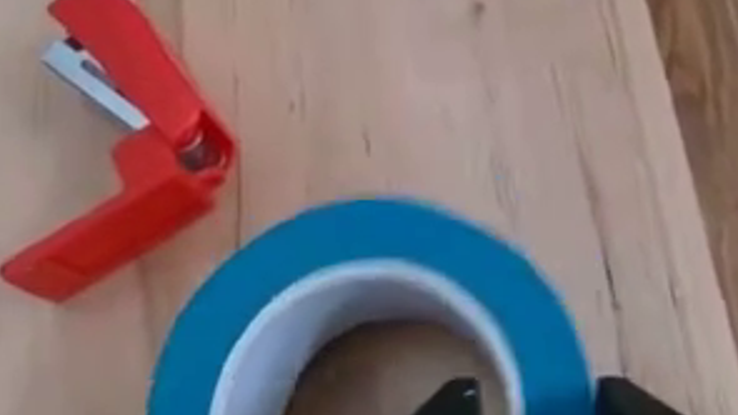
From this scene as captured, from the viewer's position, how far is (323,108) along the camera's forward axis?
0.137 meters

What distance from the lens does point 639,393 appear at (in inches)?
3.72

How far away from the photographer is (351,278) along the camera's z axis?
3.99 inches

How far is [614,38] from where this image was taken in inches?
5.19

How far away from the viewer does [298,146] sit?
13.5 cm

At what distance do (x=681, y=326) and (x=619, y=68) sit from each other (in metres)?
0.043

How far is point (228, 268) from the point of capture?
10.6 centimetres

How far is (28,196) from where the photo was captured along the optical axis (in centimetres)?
14.1

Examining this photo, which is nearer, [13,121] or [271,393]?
[271,393]

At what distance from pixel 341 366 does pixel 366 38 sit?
0.185 ft

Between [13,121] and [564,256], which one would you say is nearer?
[564,256]

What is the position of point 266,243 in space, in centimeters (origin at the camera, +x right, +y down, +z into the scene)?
(-1.3, 0.5, 10.6)

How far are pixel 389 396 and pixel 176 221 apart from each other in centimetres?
4.4

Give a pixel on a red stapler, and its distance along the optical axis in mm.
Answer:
(131, 158), 124 mm

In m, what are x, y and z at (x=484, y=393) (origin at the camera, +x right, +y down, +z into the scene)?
(0.016, 0.026, 0.111)

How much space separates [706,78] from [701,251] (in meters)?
0.029

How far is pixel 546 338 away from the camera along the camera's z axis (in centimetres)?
9.5
